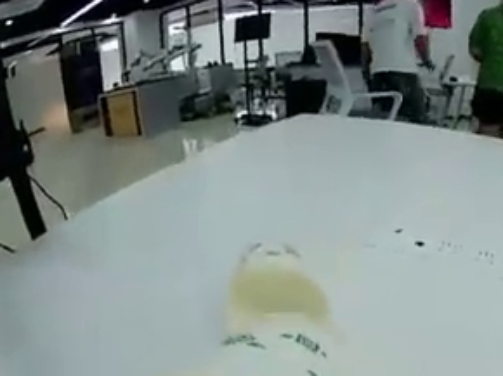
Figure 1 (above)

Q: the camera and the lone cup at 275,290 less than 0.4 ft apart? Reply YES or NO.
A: NO
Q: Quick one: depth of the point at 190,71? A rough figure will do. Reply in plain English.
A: The point at 190,71 sits about 17 ft away.
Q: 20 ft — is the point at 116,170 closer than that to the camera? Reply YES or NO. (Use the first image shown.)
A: YES
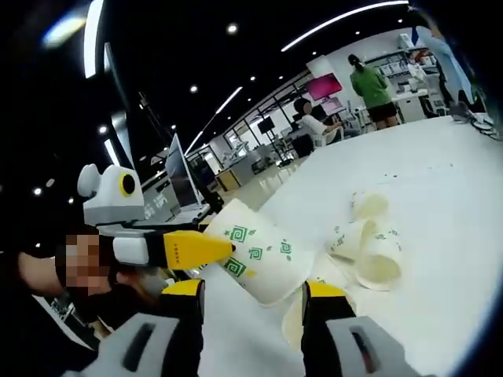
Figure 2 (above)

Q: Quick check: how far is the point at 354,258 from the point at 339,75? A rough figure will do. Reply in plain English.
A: It's about 15 ft.
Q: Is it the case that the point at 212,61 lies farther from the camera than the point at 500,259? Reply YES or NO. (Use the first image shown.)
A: YES
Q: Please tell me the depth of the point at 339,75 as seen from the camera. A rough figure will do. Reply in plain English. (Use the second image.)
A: The depth is 9 ft.
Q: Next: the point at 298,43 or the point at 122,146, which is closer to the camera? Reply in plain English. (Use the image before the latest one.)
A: The point at 122,146 is closer to the camera.
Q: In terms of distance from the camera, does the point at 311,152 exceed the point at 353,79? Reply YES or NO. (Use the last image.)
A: YES
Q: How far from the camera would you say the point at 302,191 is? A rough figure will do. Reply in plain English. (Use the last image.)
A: The point at 302,191 sits about 2 ft away.
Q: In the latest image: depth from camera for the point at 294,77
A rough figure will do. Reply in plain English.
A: It's 12 ft away.
